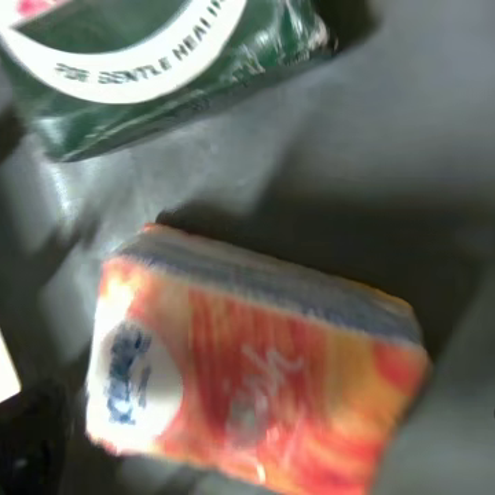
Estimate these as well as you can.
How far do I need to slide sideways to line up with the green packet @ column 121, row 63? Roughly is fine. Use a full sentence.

The lateral shift required before the jaws line up with the green packet @ column 121, row 63 is 3 cm to the left.

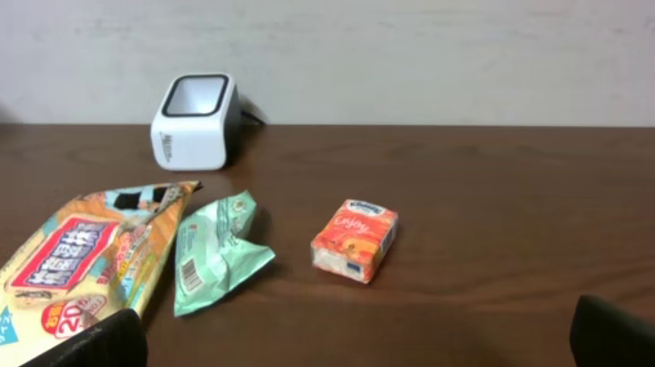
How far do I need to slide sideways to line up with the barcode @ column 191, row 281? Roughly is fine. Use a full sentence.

The lateral shift required before the jaws line up with the barcode @ column 191, row 281 is 12 cm to the left.

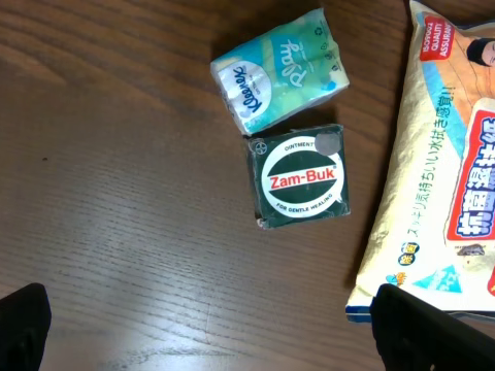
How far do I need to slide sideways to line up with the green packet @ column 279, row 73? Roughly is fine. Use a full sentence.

The lateral shift required before the jaws line up with the green packet @ column 279, row 73 is 4 cm to the right.

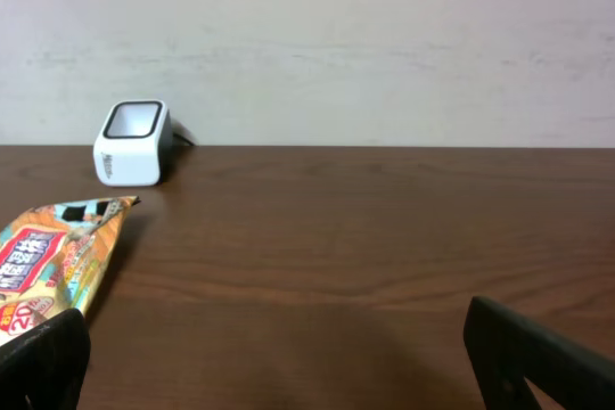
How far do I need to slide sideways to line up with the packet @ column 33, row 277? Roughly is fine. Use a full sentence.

The lateral shift required before the jaws line up with the packet @ column 33, row 277 is 19 cm to the left.

